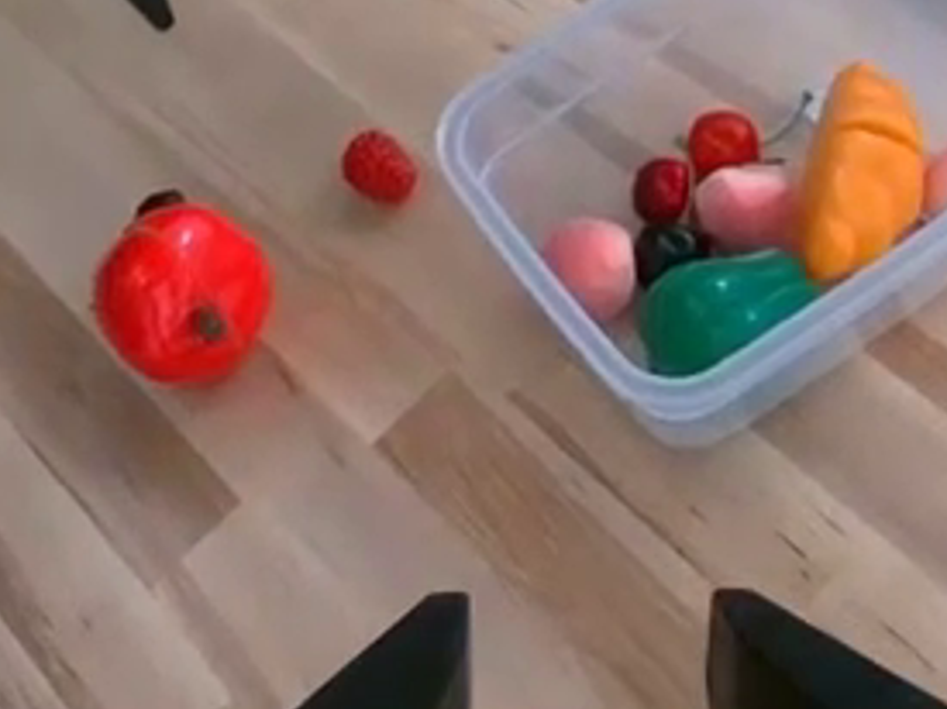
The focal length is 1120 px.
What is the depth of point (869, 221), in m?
0.34
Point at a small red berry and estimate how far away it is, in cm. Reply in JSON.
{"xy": [380, 166], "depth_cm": 40.5}
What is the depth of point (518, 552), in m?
0.36
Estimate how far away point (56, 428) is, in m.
0.41
